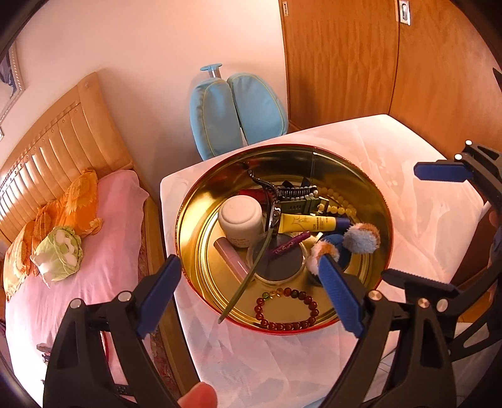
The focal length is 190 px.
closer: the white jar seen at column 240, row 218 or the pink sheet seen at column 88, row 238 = the white jar
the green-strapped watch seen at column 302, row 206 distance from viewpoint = 26.7 centimeters
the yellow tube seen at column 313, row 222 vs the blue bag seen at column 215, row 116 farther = the blue bag
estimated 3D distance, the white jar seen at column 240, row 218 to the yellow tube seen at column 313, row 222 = 9.6 centimeters
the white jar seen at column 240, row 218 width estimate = 5.6 centimeters
